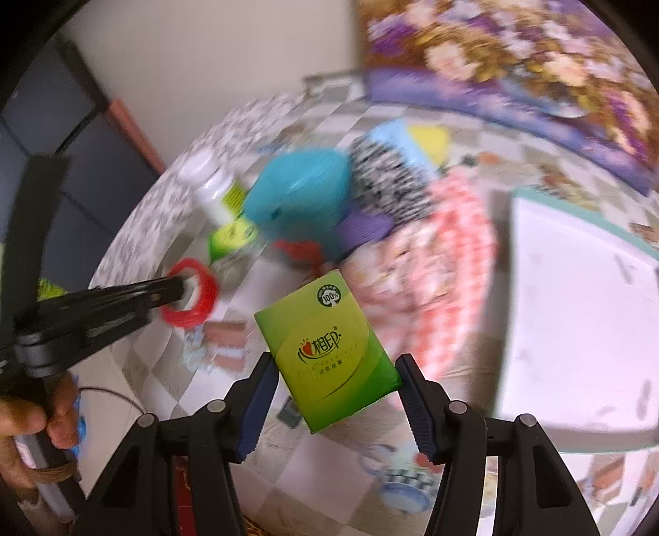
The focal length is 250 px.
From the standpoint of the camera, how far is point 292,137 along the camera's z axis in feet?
1.218

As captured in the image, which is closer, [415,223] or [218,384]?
[415,223]

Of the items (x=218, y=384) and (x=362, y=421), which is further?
(x=218, y=384)

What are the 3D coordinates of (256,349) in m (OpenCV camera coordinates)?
(-0.069, 0.053, 0.216)

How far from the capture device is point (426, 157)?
228mm

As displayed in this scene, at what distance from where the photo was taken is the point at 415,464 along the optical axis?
14.4 cm

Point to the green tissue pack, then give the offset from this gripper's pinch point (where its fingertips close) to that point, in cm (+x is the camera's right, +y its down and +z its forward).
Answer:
(328, 355), offset (-0.3, -1.0, -2.6)

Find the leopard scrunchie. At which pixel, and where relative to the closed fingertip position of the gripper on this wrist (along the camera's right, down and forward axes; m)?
(387, 182), offset (0.033, -0.104, 0.016)

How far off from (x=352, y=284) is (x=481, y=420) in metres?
0.131

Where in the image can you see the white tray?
(577, 309)

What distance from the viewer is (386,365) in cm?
10.2

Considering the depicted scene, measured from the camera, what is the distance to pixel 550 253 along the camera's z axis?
0.177m

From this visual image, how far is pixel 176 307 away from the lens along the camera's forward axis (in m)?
0.161

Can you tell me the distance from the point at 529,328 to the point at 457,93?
37.6cm

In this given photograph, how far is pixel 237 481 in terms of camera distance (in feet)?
0.533

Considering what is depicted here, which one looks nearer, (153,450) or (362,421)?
(153,450)

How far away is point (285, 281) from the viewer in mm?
240

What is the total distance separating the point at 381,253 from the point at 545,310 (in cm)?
15.3

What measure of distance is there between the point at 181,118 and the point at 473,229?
1.147 meters

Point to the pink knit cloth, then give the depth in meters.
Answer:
(428, 252), 0.183 meters

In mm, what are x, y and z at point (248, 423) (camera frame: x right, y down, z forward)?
(-29, 45, 73)
